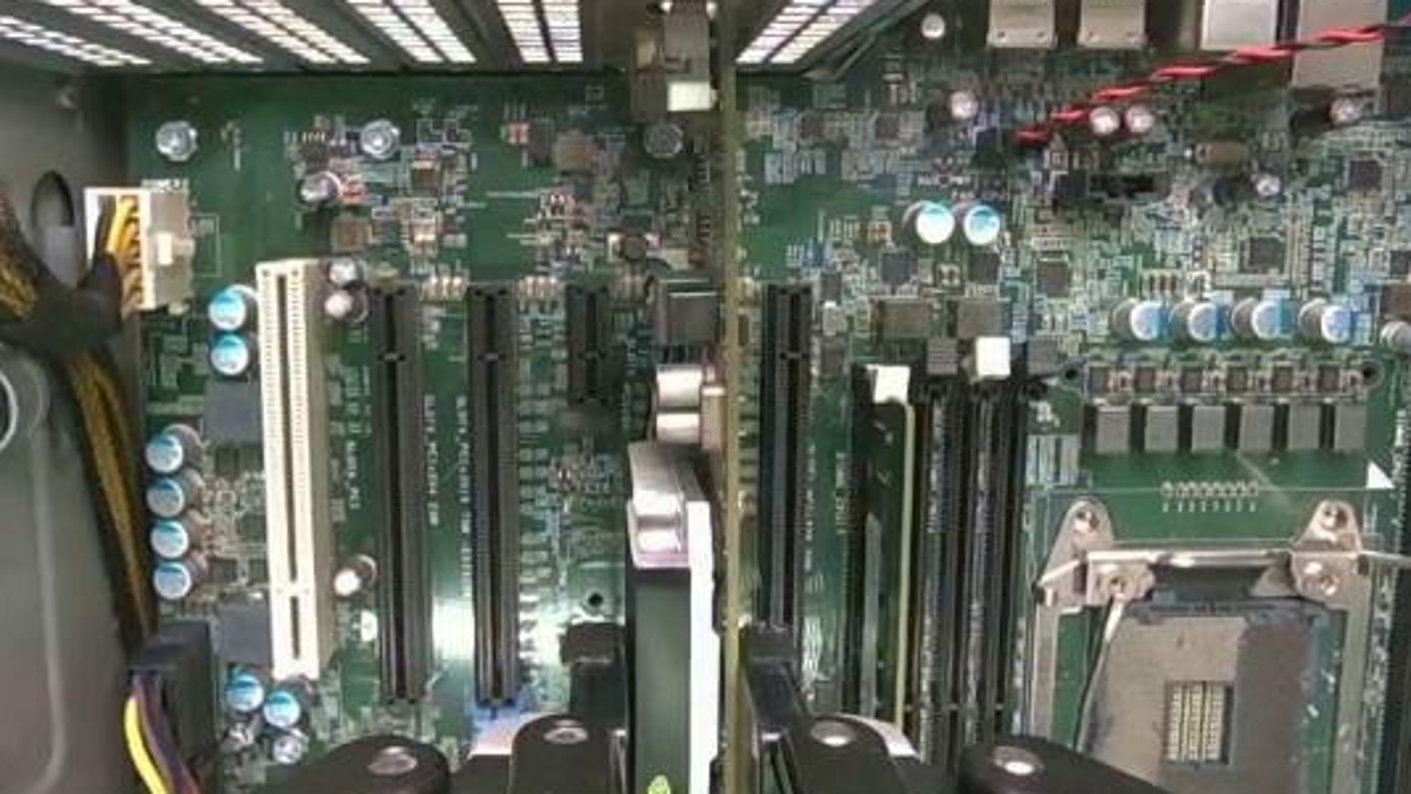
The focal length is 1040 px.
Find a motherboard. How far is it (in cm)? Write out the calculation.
Position in the image: (1074, 394)
Edges: (144, 358), (1410, 446)
Size in pixels = √((1410 - 144)² + (446 - 358)²) = 1269 px
True size ≈ 27.6 cm
Depth = focal length × true size / size in pixels = 1040 × 27.6 / 1269 = 22.6 cm
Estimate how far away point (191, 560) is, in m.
0.219
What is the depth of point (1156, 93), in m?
0.215
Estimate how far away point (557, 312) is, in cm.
22.0
